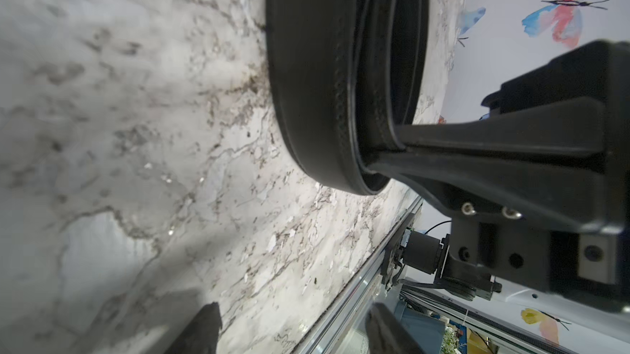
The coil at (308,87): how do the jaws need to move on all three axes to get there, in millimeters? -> right 7 mm; up 75 mm; forward 33 mm
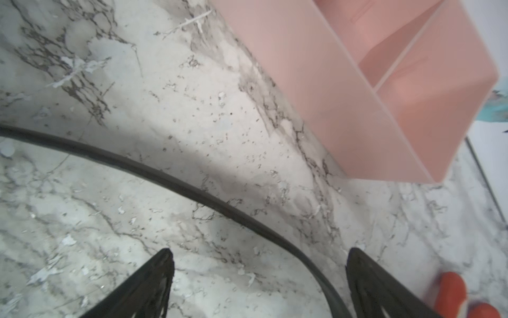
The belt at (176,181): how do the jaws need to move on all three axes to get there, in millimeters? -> left 59 mm; up 15 mm; forward 46 mm
